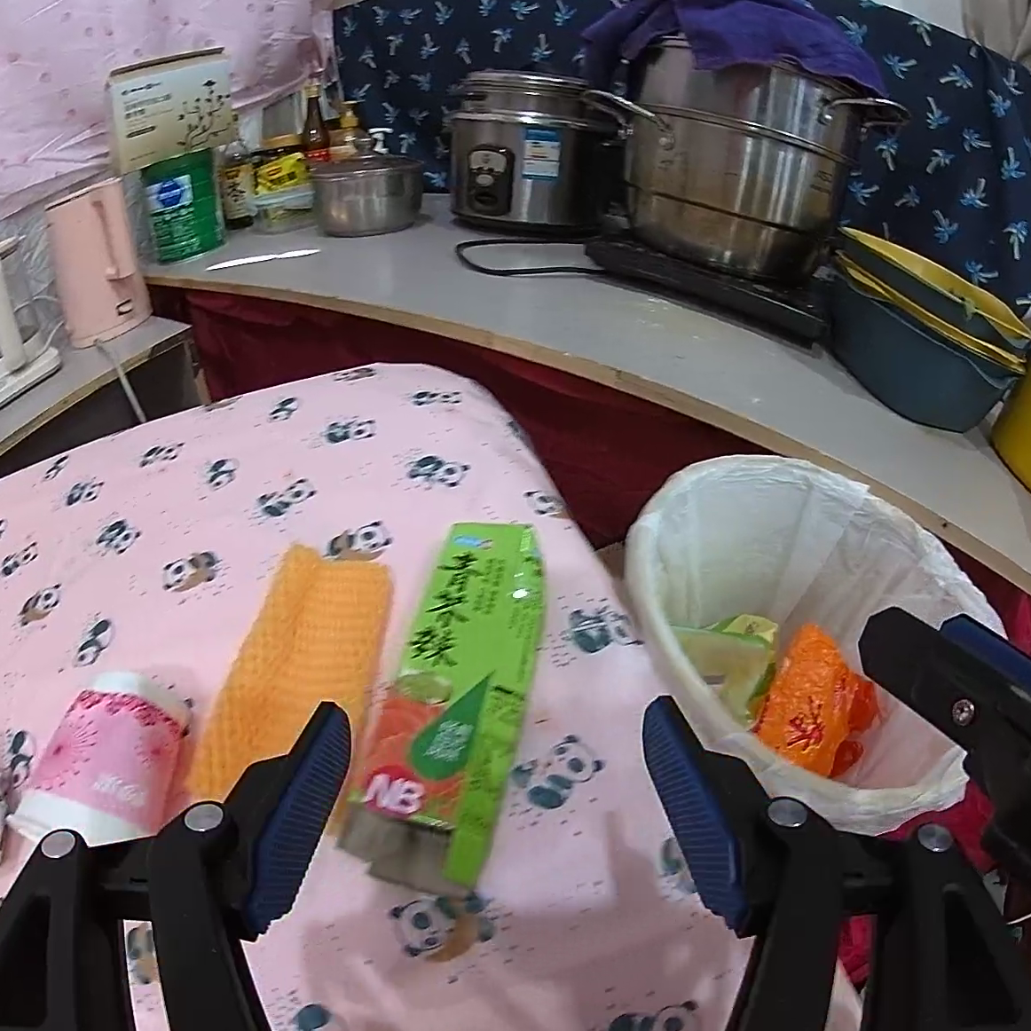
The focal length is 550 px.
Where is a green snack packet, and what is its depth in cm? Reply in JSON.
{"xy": [439, 752], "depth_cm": 19.2}
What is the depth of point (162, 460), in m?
0.35
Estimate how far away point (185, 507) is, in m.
0.32
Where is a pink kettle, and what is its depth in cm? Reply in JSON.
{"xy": [104, 295], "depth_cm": 56.9}
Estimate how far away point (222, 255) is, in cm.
67.4
